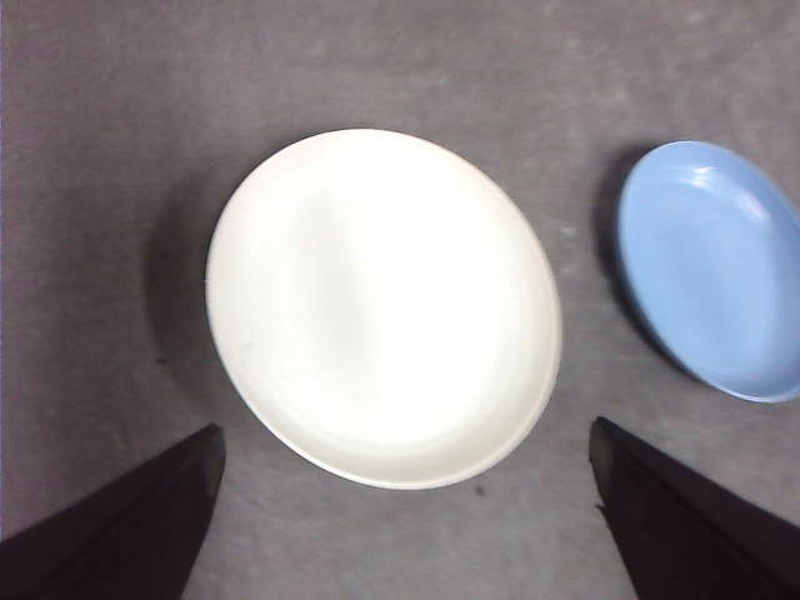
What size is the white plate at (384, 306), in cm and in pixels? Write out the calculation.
Actual size ≈ 20.4 cm
Edges: (276, 154), (493, 464)
Apparent size = √((493 - 276)² + (464 - 154)²) = 378 px
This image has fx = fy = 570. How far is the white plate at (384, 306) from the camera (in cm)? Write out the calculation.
Distance = focal length × actual size / apparent size = 570 × 20.4 / 378 = 30.8 cm
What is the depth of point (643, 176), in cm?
42.1
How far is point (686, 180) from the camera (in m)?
0.454
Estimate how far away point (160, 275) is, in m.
0.295
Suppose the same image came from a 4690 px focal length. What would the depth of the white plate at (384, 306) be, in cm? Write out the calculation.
Distance = focal length × actual size / apparent size = 4690 × 20.4 / 378 = 253.1 cm
